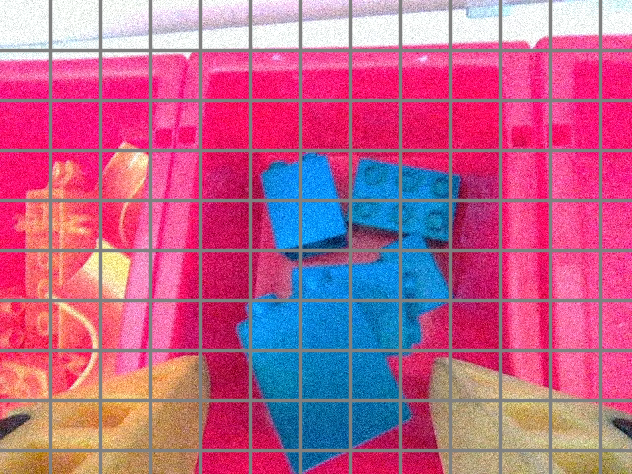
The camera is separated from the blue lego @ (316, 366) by nine centimetres.
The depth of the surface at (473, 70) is thirteen centimetres.
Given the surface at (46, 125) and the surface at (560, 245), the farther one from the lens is the surface at (46, 125).
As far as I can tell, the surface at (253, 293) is nineteen centimetres from the camera.
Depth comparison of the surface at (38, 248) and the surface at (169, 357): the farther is the surface at (38, 248).
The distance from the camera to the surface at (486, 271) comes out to fourteen centimetres.
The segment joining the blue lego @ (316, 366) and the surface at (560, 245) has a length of eight centimetres.
